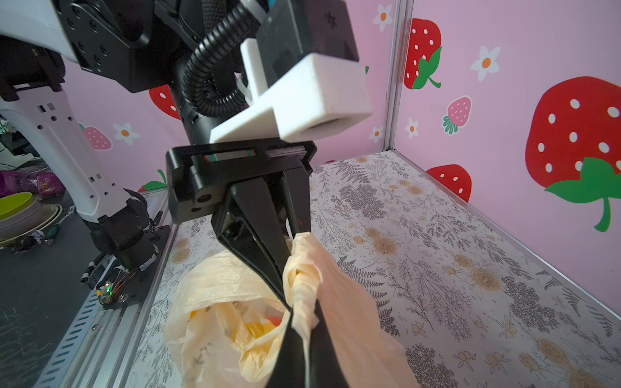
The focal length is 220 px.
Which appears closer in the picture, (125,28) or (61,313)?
(125,28)

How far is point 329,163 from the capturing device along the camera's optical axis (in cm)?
76.2

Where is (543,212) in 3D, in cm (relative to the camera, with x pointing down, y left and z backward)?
(4.2, -44.8, -40.9)

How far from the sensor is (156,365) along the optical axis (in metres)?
0.325

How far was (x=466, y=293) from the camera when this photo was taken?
0.367m

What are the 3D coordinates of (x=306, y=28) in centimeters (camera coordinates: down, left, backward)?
(-4.6, 0.0, -6.7)

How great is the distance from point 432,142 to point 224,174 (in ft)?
2.243

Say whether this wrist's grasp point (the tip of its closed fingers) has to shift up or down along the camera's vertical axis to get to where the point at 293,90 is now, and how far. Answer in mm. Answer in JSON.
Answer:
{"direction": "up", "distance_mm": 82}

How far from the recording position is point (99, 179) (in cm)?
36.2

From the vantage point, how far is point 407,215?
20.78 inches

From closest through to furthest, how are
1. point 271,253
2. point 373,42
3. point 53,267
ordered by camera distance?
point 271,253, point 53,267, point 373,42

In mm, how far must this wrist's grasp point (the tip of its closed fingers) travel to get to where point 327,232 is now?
418

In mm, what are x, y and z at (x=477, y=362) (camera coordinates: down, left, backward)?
(221, -231, -293)

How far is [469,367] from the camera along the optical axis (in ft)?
0.953

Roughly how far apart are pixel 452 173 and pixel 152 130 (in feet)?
2.862

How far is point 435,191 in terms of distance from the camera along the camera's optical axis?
58.8 centimetres

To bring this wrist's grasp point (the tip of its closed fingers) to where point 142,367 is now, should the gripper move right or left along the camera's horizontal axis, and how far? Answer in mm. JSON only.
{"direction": "left", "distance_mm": 247}

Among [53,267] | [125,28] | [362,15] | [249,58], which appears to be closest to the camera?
[249,58]

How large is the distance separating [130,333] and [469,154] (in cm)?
78.9

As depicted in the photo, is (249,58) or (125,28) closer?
(249,58)

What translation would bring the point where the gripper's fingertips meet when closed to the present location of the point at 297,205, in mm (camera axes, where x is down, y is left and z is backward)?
(-41, 5, -44)

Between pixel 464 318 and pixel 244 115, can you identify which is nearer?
pixel 244 115

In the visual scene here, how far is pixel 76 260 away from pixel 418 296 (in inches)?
29.16

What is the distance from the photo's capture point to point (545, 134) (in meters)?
0.387

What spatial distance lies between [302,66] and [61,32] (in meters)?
0.220

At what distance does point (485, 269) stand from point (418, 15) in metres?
0.628

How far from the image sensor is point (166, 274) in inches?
17.91
